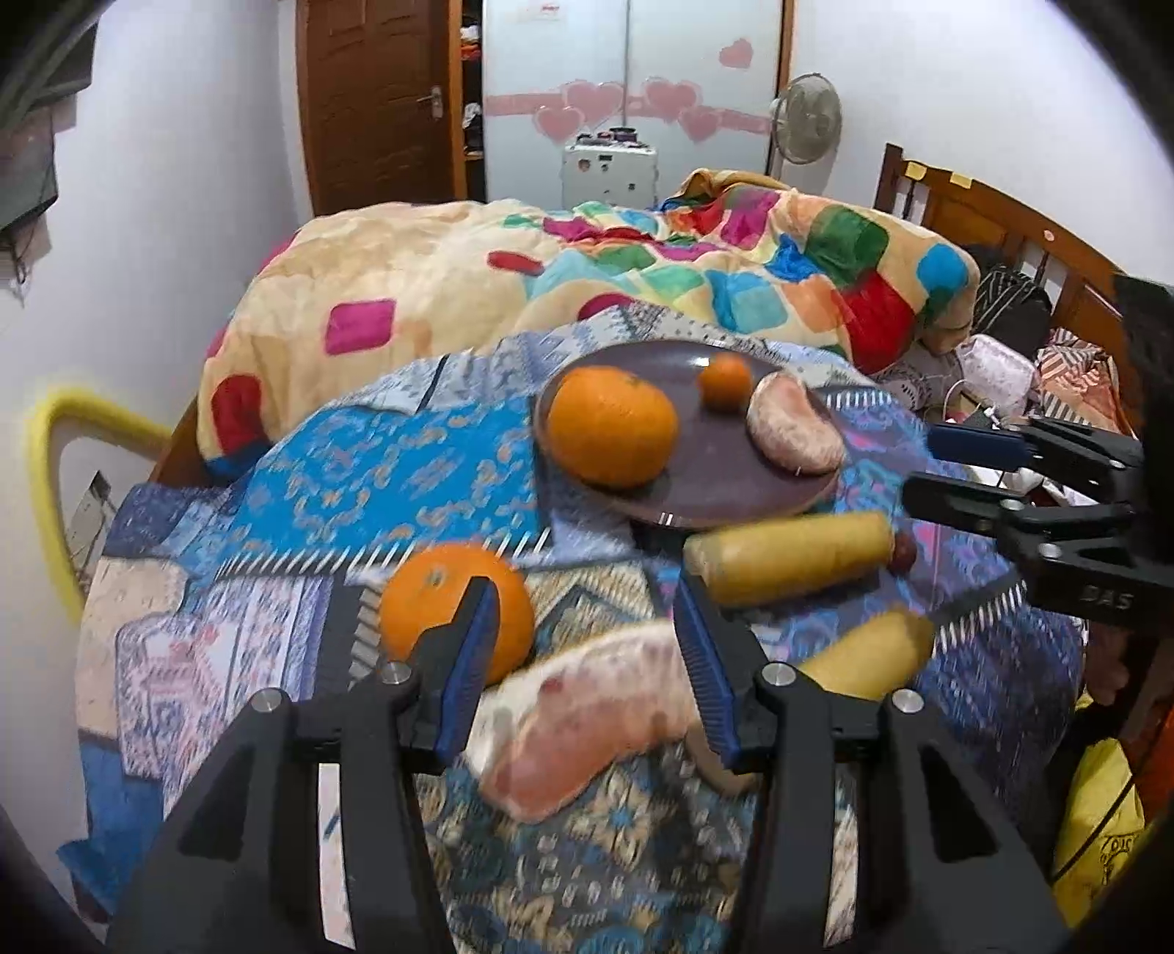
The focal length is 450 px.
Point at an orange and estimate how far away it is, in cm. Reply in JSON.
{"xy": [613, 425], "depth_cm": 20.6}
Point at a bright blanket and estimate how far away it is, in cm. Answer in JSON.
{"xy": [373, 289], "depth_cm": 50.5}
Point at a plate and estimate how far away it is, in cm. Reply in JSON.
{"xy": [715, 481], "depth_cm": 24.8}
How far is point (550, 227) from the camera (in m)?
0.813
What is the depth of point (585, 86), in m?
1.392
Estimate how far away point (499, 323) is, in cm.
48.8
